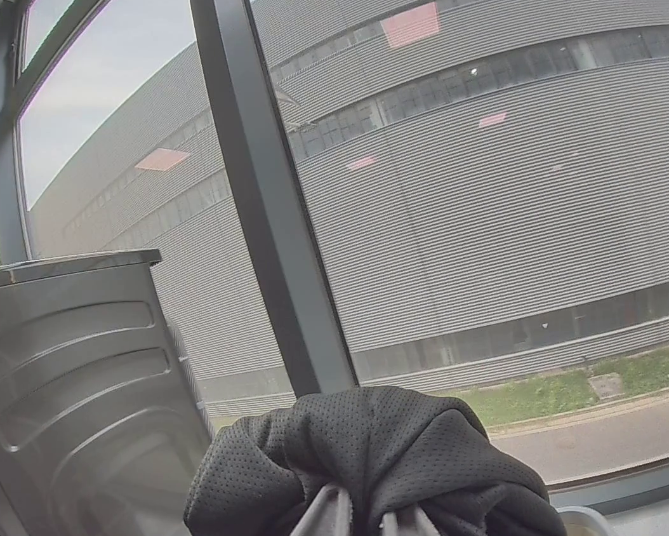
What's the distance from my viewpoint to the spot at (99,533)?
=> Looking through the camera, the spot at (99,533) is about 26.7 centimeters away.
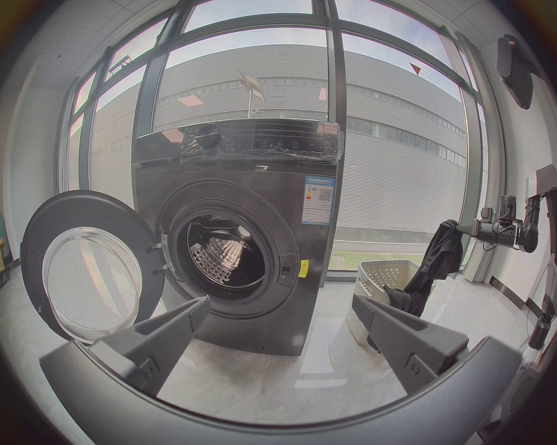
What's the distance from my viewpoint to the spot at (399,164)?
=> Looking through the camera, the spot at (399,164) is about 86.1 centimeters away.
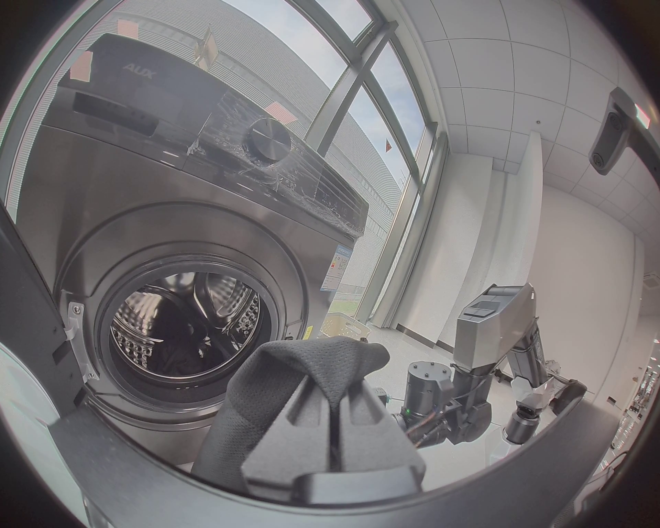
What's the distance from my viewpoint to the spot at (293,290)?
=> Looking through the camera, the spot at (293,290) is about 35.2 centimeters away.
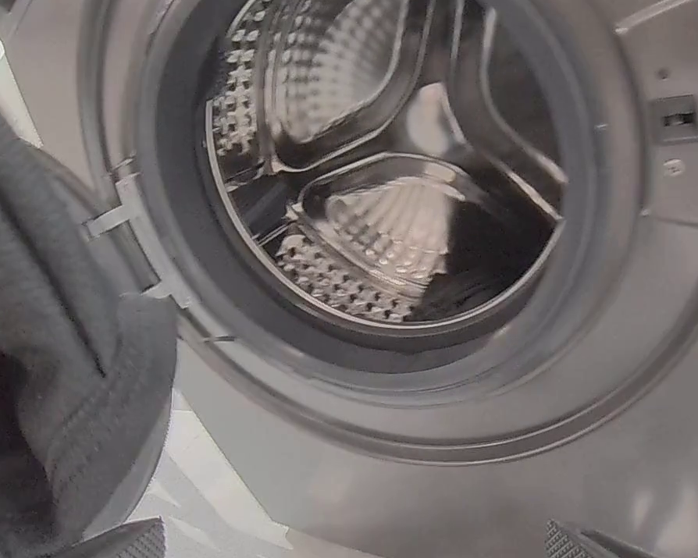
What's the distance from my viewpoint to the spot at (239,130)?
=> Looking through the camera, the spot at (239,130) is about 53.7 centimeters away.
